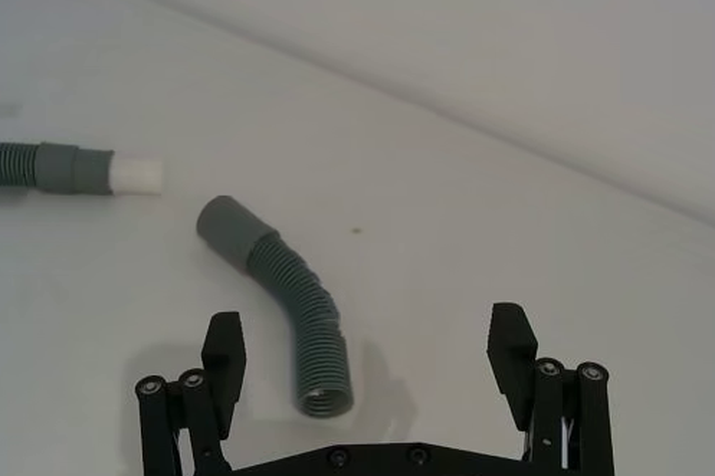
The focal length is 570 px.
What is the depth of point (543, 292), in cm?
31.6
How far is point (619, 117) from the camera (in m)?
0.367
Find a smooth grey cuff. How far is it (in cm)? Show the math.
Pixel: (64, 168)
Edges: (34, 166), (109, 172)
Size in pixels = √((109 - 34)² + (172 - 166)²) = 75 px
Real size ≈ 3.6 cm
Depth = focal length × real size / size in pixels = 570 × 3.6 / 75 = 27.4 cm
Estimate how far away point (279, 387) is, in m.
0.250
